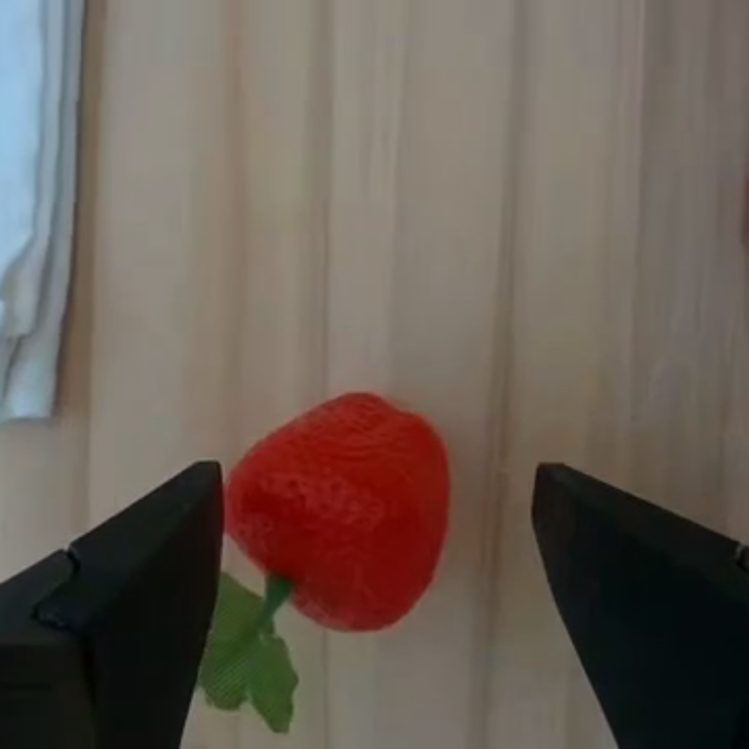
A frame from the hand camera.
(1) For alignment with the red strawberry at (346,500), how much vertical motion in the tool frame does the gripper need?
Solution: Jog 0.2 centimeters down.
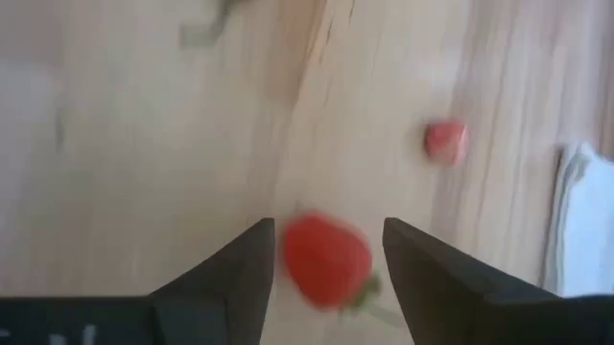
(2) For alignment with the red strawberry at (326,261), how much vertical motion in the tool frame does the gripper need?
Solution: Jog 2.8 centimeters down.
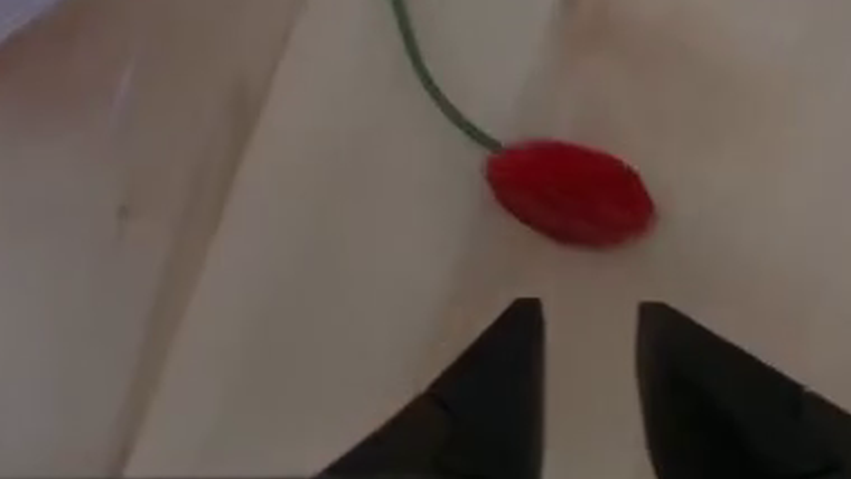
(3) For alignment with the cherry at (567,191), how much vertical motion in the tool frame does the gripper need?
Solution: Jog 1.1 centimeters up.
